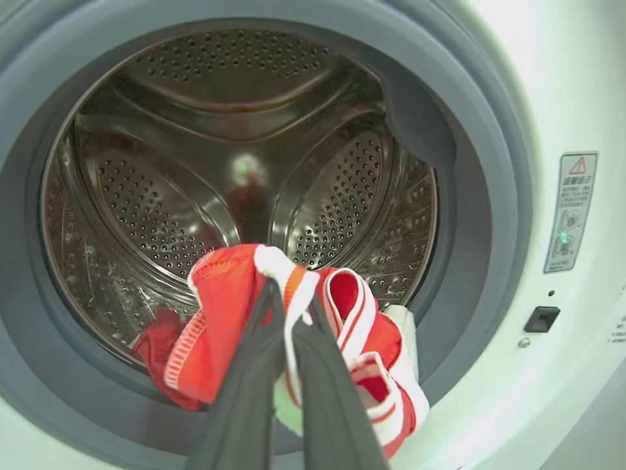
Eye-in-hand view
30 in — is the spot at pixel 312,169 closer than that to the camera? Yes.
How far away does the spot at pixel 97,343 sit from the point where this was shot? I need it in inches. 9.3
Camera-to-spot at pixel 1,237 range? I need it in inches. 5.2
